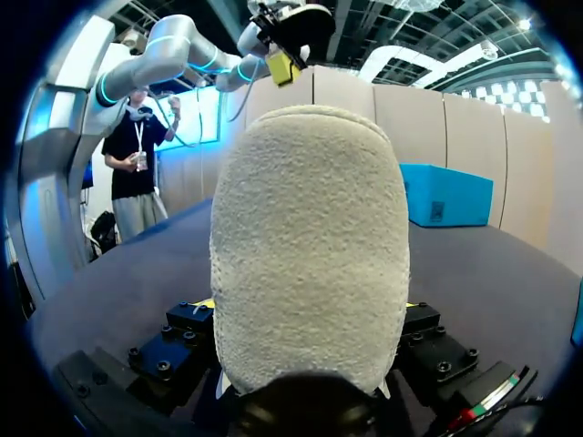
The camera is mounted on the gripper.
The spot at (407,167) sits 0.43m from the camera.
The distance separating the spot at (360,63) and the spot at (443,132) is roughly 3.95m.
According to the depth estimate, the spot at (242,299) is 0.05m from the camera.
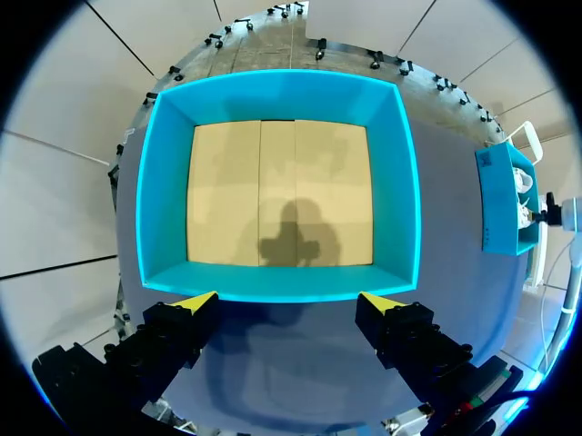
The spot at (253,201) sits 0.34m from the camera.
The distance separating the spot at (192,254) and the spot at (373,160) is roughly 0.39m.
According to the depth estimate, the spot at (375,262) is 0.33m from the camera.
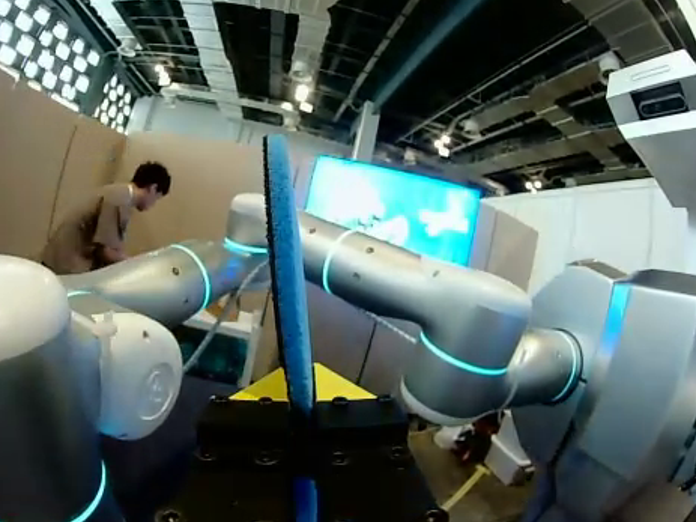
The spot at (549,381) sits 0.37m from the camera.
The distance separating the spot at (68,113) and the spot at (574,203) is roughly 4.39m.
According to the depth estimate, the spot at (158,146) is 2.14m from the camera.
